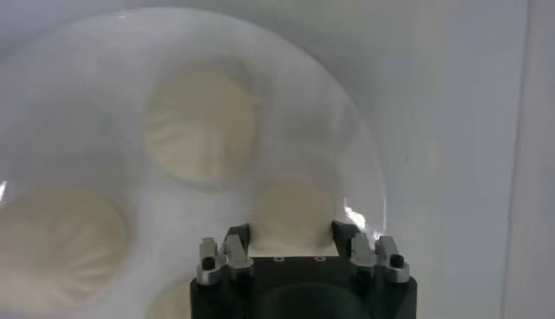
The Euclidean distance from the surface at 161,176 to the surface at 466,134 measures twelve inches.
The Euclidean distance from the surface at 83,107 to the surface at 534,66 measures eighteen inches.
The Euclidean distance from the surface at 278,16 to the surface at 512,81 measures eleven inches.
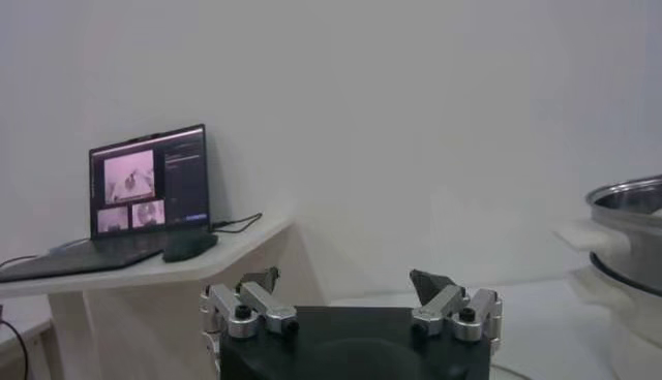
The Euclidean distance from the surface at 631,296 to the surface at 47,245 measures fifty-three inches.
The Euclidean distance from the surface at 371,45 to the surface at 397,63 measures three inches.
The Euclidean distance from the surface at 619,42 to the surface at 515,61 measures seven inches.
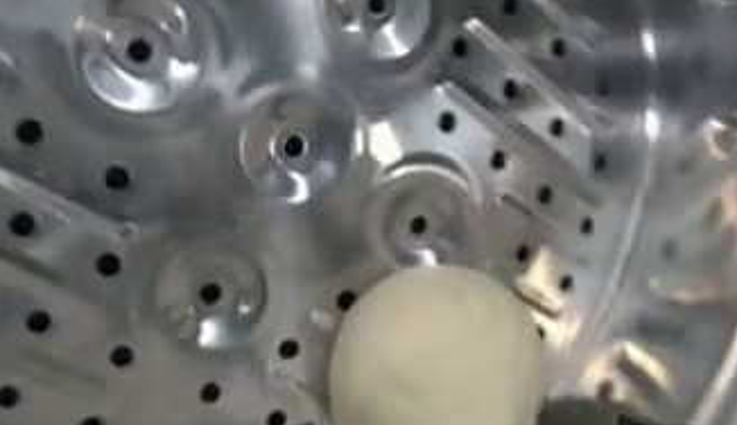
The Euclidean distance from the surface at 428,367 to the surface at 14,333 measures five inches.
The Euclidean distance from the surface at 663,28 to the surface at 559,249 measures three inches.
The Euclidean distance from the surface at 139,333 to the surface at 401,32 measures five inches.
